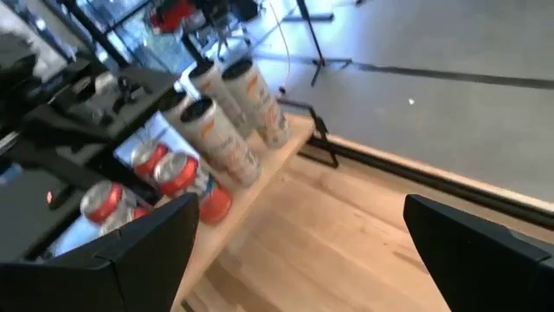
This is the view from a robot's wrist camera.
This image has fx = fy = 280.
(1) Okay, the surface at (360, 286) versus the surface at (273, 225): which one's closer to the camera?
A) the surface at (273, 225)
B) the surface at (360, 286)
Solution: B
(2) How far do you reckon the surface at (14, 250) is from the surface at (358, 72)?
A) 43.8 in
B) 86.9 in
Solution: B
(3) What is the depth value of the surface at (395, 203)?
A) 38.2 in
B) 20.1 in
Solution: B
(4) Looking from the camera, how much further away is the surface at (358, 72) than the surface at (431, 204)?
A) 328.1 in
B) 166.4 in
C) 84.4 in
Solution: C
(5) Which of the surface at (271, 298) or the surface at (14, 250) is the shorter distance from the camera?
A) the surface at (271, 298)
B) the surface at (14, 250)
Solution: A
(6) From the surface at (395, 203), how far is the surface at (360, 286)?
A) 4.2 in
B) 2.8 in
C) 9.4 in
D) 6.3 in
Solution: D
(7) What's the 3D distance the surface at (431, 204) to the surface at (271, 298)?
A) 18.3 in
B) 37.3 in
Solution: A
